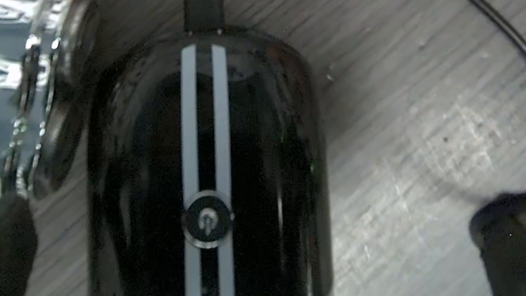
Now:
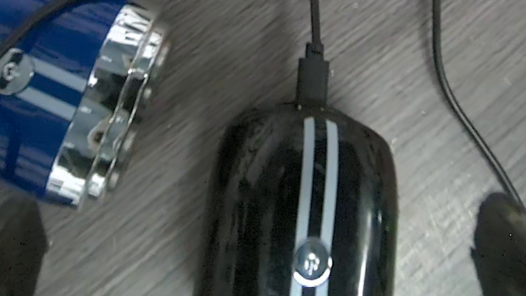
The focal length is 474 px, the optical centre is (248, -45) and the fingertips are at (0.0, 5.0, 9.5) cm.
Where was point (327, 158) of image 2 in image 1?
[214, 94]
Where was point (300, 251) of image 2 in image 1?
[192, 210]
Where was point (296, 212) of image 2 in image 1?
[181, 165]
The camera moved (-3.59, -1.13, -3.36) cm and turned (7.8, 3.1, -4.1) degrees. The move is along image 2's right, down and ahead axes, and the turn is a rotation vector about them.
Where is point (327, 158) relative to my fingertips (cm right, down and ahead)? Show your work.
Same point in image 1: (214, 94)
Lens distortion: small
Without the rotation = (214, 94) rotated by (-7.8, -3.1, 4.1) degrees = (173, 165)
Disparity in x = 173 − 327 = -154 px
Pixels from centre = 173 − 248 = -75 px
Depth = (focal length × move right − pixels from centre × move ahead) / disparity = (474 × (-3.59) − (-75) × (-3.36)) / (-154) = (-1701.66 − 252) / (-154) = -1953.66 / (-154) = 12.7 cm
Right of the camera ≈ 2.1 cm
Down from the camera ≈ 5.1 cm
From the fingertips = (right, down, depth) − fingertips = (2.1, 5.1, 12.7) − (0.0, 5.0, 9.5) = (2.1, 0.1, 3.2) cm
Would the fingertips close on that exact spot? no
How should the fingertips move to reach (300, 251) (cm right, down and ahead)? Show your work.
Same point in image 1: (192, 210)
Lens distortion: small
Without the rotation = (192, 210) rotated by (-7.8, -3.1, 4.1) degrees = (137, 297)
Disparity in x = 137 − 300 = -163 px
Pixels from centre = 137 − 248 = -111 px
Depth = (focal length × move right − pixels from centre × move ahead) / disparity = (474 × (-3.59) − (-111) × (-3.36)) / (-163) = (-1701.66 − 372.96) / (-163) = -2074.62 / (-163) = 12.7 cm
Right of the camera ≈ 1.4 cm
Down from the camera ≈ 7.4 cm
From the fingertips = (right, down, depth) − fingertips = (1.4, 7.4, 12.7) − (0.0, 5.0, 9.5) = (1.4, 2.4, 3.2) cm
Would the fingertips close on that exact spot? no
